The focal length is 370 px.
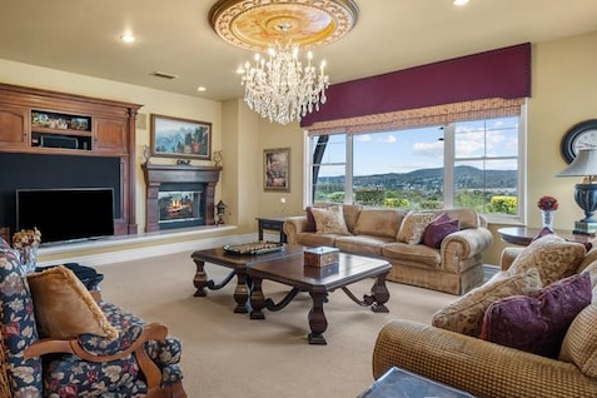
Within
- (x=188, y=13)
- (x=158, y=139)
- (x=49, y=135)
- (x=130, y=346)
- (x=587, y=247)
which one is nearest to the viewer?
(x=130, y=346)

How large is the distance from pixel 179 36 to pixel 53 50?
5.63 feet

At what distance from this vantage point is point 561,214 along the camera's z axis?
4584 mm

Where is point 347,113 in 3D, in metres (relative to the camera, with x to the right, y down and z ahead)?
(0.79, -1.44, 6.21)

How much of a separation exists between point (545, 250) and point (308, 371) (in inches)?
66.1

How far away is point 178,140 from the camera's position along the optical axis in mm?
6707

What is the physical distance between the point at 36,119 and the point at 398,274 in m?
5.36

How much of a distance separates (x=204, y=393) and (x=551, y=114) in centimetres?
475

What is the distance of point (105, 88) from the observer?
18.5 feet

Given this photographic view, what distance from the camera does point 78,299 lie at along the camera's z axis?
1430mm

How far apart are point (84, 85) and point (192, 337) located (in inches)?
176

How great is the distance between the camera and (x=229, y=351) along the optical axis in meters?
2.81

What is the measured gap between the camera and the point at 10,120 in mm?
4548

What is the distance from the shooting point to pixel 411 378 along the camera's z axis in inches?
49.4

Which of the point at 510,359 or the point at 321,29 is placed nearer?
the point at 510,359

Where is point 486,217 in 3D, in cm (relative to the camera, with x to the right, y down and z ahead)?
(242, 22, 512)

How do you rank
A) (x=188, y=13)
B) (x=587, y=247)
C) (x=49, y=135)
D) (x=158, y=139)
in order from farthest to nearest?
(x=158, y=139) > (x=49, y=135) > (x=188, y=13) > (x=587, y=247)

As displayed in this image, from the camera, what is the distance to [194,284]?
4019 millimetres

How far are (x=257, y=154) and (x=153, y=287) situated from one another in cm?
392

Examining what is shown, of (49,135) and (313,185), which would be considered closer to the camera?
(49,135)

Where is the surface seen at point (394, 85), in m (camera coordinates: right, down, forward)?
(1.43, -1.72, 5.67)

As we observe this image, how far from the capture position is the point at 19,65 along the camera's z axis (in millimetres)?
4640

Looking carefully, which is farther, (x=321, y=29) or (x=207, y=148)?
(x=207, y=148)
